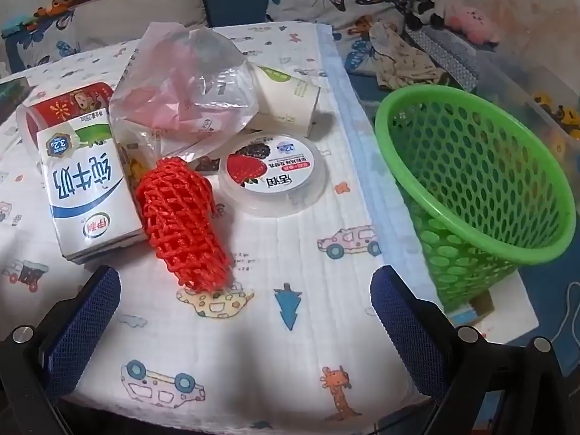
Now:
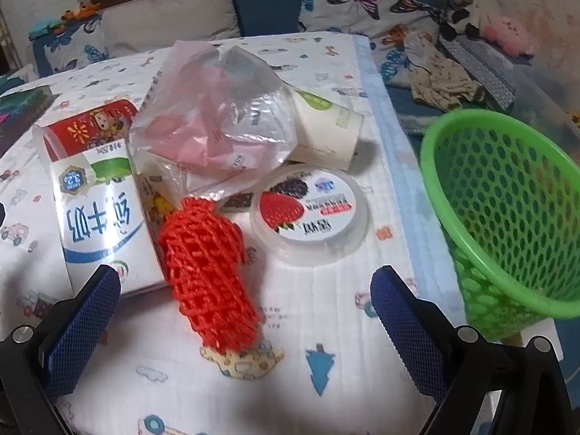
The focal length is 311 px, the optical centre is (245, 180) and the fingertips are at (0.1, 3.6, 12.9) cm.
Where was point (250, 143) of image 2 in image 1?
[217, 110]
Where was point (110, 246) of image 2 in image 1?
[93, 200]
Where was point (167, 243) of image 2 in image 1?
[144, 195]
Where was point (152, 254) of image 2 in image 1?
[131, 206]
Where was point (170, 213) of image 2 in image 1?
[146, 174]
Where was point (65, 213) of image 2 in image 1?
[51, 175]
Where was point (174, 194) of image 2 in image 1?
[149, 158]
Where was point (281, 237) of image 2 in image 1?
[247, 190]
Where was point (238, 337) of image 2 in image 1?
[210, 277]
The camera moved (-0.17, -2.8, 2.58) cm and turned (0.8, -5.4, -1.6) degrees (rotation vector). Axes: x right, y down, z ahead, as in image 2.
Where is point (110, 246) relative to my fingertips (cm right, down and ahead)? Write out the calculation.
Same point in image 1: (93, 200)
Lens distortion: too large to triangulate
Depth by eye ≈ 18.3 cm
Right of the camera ≈ -8.6 cm
Down from the camera ≈ 4.3 cm
From the fingertips = (right, down, depth) − fingertips = (-8.6, 4.3, 18.3) − (0.1, 3.6, 12.9) = (-8.7, 0.7, 5.4) cm
Is that point where the fingertips would close? no
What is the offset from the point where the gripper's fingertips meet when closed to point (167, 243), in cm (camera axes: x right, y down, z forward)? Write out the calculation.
Same point in image 1: (144, 195)
Lens distortion: small
Corrected for the turn = (144, 195) rotated by (-0.8, 5.4, 1.6) degrees = (175, 197)
Disparity in y = 197 − 243 = -46 px
Pixels from centre = 197 − 180 = 17 px
Depth = (focal length × move down − pixels from centre × move ahead) ÷ disparity = (311 × (-2.8) − 17 × 2.58) ÷ (-46) = (-870.8 − 43.86) ÷ (-46) = -914.66 ÷ (-46) = 19.9 cm
Right of the camera ≈ -5.2 cm
Down from the camera ≈ 4.2 cm
From the fingertips = (right, down, depth) − fingertips = (-5.2, 4.2, 19.9) − (0.1, 3.6, 12.9) = (-5.3, 0.6, 7.0) cm
Is that point where the fingertips would close? no
